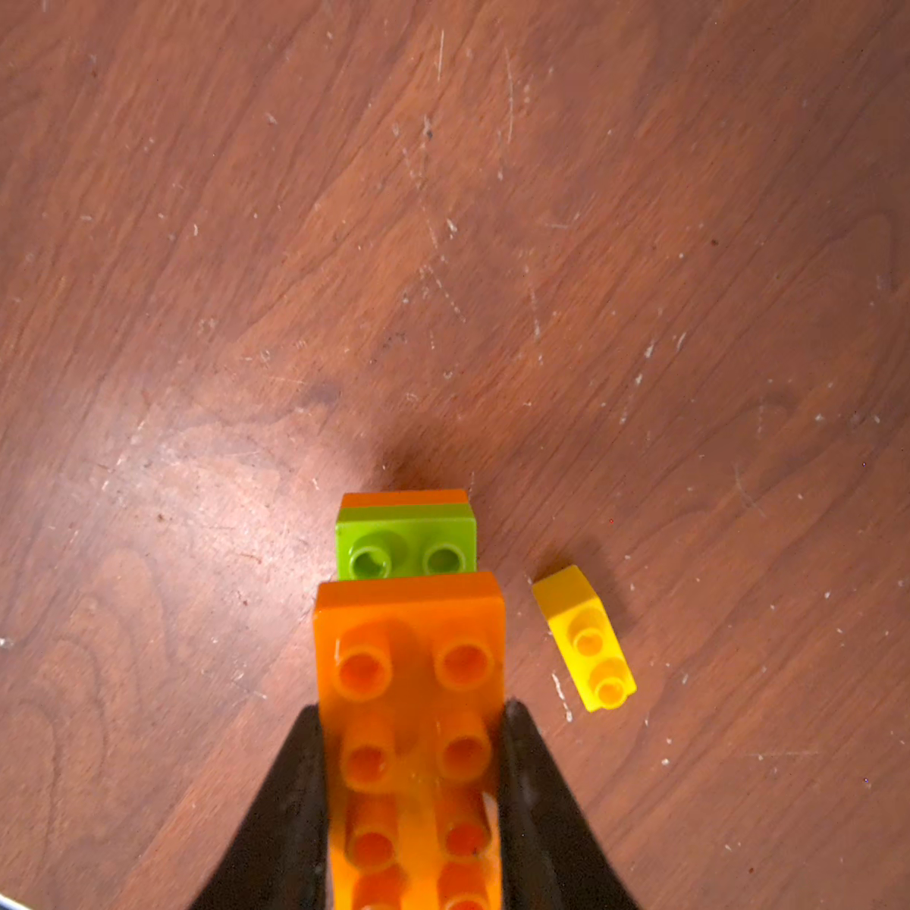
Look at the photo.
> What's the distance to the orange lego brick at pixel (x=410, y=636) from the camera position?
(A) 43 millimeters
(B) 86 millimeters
B
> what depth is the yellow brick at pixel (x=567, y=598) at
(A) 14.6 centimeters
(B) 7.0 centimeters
A
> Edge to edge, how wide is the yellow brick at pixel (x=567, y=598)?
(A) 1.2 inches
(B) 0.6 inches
B
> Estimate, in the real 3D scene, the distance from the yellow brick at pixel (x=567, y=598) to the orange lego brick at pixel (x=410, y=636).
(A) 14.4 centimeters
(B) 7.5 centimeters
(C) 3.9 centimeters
B
